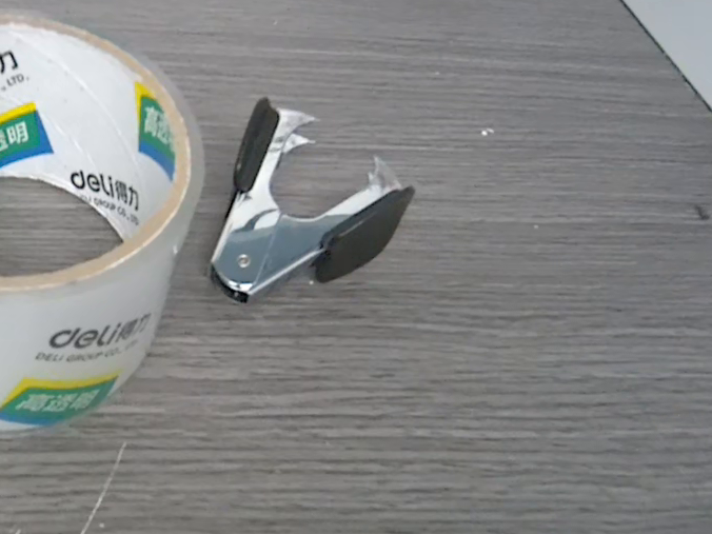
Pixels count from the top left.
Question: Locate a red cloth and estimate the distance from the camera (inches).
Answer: not found

